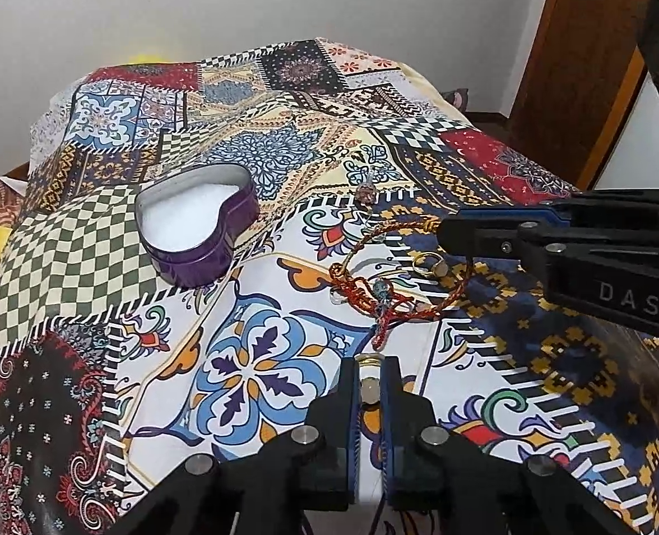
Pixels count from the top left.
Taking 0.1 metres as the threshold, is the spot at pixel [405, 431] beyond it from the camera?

no

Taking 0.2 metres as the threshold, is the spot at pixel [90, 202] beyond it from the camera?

yes

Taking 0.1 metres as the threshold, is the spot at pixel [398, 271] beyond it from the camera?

yes

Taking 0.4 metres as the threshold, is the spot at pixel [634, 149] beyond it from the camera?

yes

